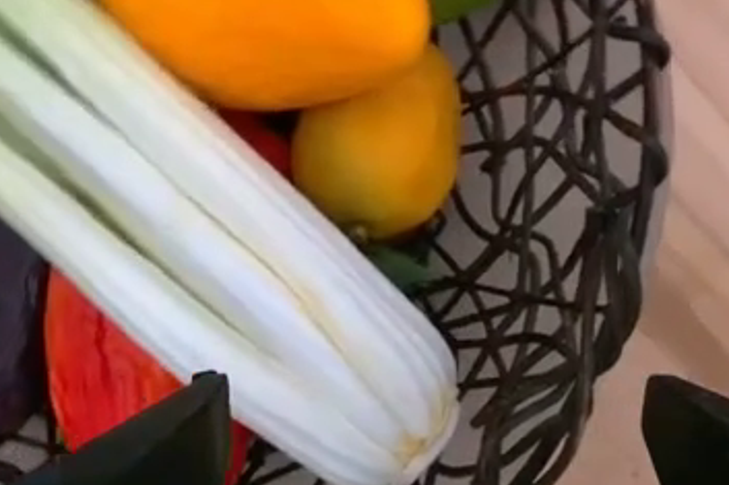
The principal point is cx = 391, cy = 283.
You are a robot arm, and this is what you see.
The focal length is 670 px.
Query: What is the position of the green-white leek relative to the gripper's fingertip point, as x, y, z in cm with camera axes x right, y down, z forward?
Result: [-7.3, -3.6, 6.5]
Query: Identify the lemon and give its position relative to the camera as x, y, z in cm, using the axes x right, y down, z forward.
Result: [-0.1, -4.2, 20.1]
